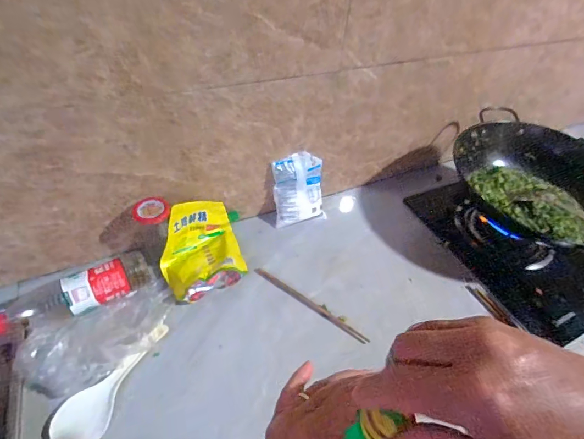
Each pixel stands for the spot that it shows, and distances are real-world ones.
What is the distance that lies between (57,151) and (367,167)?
63.1 centimetres

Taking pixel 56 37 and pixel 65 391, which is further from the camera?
pixel 65 391

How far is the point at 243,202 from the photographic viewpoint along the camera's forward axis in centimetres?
72.8

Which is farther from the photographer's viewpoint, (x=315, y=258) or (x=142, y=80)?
(x=315, y=258)

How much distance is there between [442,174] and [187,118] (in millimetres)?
685

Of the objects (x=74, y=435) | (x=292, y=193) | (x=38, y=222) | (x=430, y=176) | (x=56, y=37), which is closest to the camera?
(x=56, y=37)

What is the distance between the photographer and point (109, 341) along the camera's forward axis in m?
0.496

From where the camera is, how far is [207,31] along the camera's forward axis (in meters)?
0.472

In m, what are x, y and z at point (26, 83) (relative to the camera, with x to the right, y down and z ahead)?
(-0.331, -0.170, 0.425)

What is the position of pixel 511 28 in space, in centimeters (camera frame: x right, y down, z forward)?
(49.3, -42.9, 75.6)

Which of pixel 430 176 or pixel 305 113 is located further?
pixel 430 176

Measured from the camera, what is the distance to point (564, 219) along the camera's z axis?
69.5 centimetres

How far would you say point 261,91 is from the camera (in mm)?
569

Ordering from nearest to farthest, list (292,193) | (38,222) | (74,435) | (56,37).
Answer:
(56,37), (74,435), (38,222), (292,193)

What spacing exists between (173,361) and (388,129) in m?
0.638

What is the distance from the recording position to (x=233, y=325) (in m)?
0.577

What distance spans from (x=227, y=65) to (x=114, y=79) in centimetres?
15.9

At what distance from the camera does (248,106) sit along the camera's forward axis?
577mm

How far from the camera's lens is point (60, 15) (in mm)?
389

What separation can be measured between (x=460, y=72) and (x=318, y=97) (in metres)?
0.385

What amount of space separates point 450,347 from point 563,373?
0.174 ft

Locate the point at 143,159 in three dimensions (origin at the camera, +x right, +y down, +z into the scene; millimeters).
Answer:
(-243, -99, 560)

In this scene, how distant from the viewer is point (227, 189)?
68.5cm
